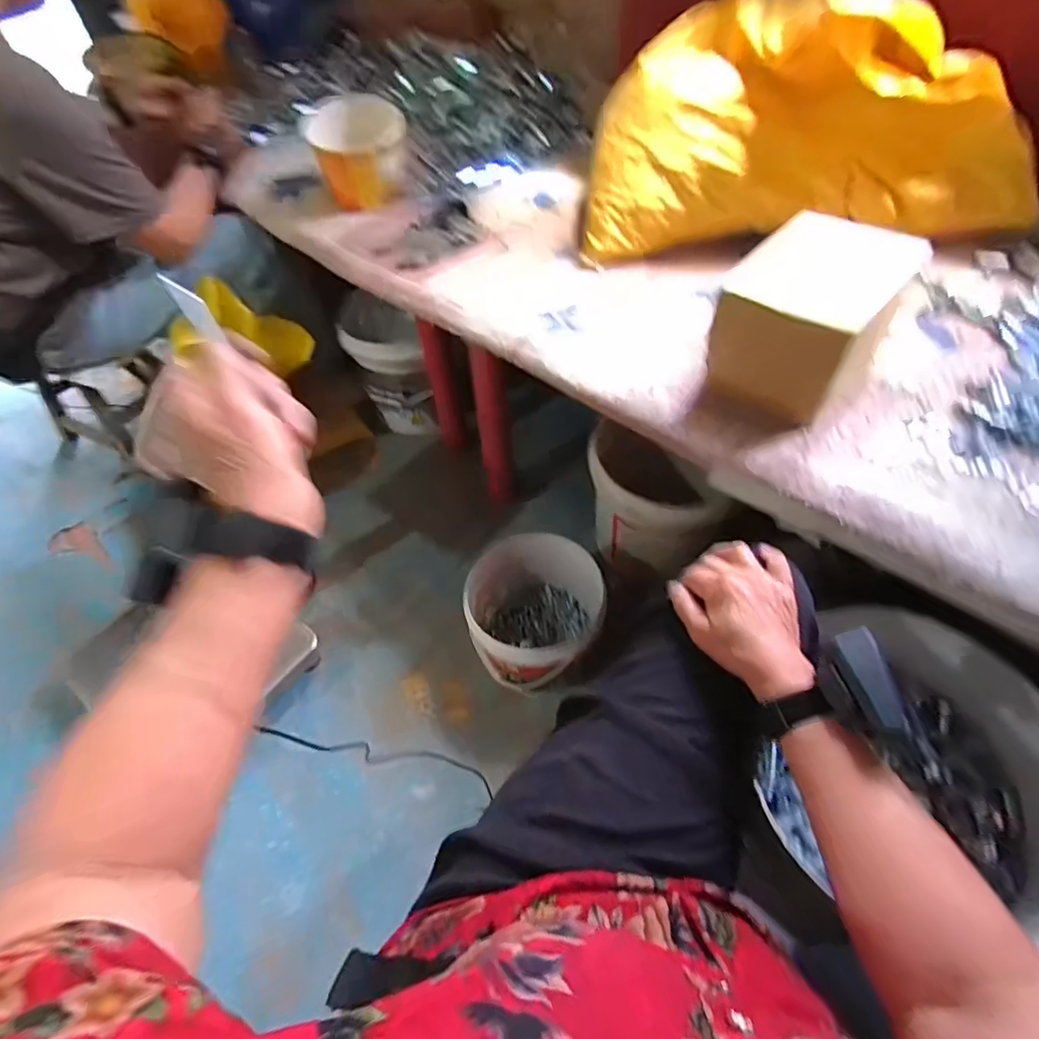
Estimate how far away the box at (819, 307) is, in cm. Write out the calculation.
Edges: (863, 224), (749, 409)
True size ≈ 23.0 cm
Size in pixels = √((863 - 749)² + (409 - 224)²) = 217 px
Focal length ≈ 560 px
Depth = focal length × true size / size in pixels = 560 × 23.0 / 217 = 59.4 cm
